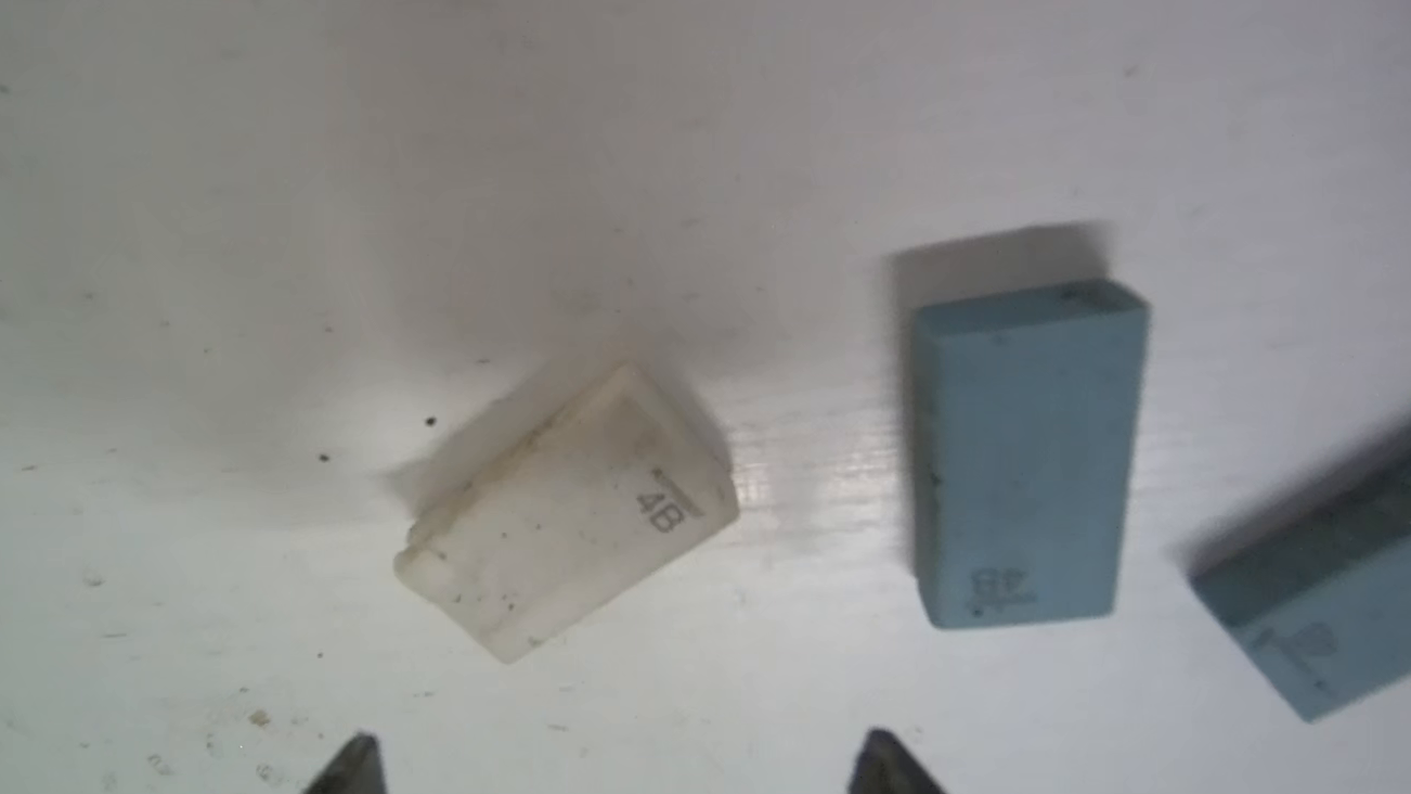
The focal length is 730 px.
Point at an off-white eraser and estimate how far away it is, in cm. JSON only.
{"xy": [611, 491], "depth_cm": 9.8}
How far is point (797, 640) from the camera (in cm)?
11.9
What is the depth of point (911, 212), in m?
0.088
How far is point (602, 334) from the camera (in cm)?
9.9
